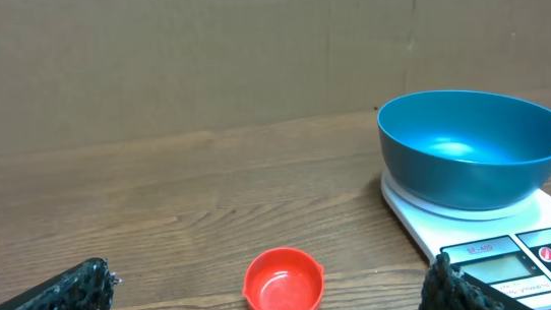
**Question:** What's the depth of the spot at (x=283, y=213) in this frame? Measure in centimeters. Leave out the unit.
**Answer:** 38.2

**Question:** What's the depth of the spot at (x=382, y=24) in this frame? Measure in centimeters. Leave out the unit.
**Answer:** 55.9

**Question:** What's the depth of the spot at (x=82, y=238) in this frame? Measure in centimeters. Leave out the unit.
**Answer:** 37.5

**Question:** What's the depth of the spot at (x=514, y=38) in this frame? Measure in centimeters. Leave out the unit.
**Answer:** 59.8

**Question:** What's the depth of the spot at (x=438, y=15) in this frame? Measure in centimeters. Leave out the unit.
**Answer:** 56.3

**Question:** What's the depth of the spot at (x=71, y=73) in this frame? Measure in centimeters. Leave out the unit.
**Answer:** 53.7

